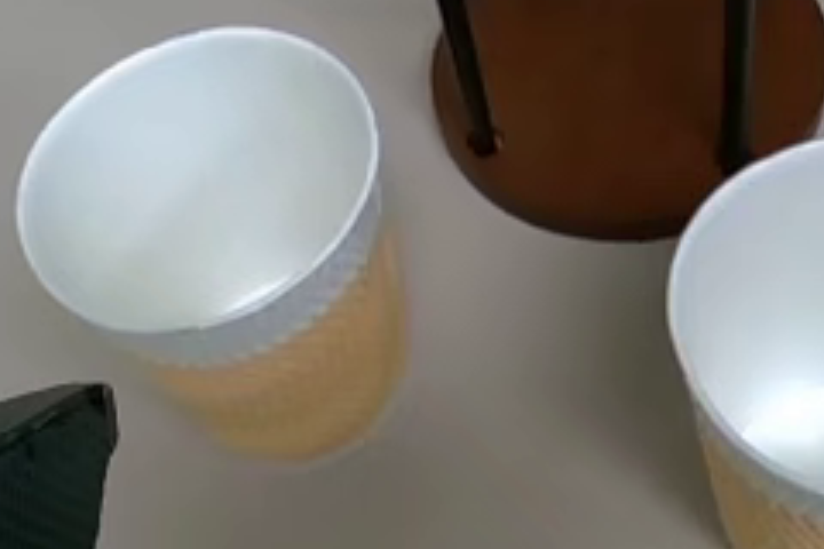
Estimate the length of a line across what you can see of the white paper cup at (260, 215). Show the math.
Physical size ≈ 6.7 cm
Endpoints: (138, 356), (363, 97)
Size in the image = √((363 - 138)² + (356 - 97)²) = 343 px
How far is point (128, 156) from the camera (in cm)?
29.0
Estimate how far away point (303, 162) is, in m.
0.291
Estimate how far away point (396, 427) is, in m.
0.331
